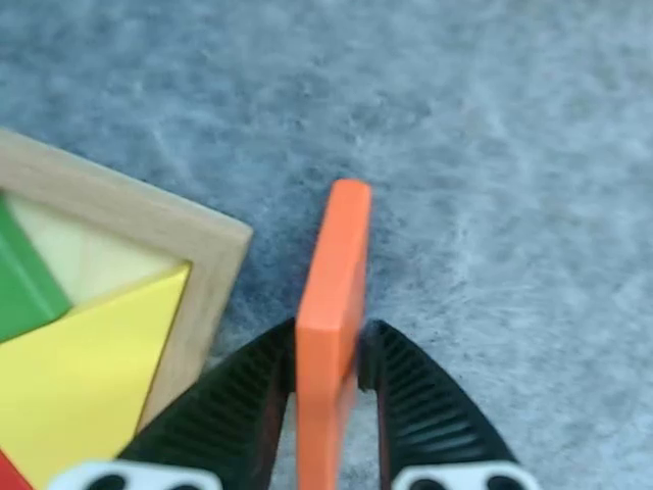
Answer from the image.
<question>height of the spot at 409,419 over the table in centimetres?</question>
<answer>about 3.4 cm</answer>
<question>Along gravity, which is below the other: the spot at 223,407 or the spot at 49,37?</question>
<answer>the spot at 49,37</answer>
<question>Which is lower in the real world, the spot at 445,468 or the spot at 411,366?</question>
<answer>the spot at 411,366</answer>
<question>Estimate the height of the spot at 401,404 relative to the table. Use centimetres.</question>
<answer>about 3.0 cm</answer>
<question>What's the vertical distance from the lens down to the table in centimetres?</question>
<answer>about 10.6 cm</answer>
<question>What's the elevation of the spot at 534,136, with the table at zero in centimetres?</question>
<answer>about 0.0 cm</answer>
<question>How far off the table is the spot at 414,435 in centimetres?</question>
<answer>about 3.8 cm</answer>
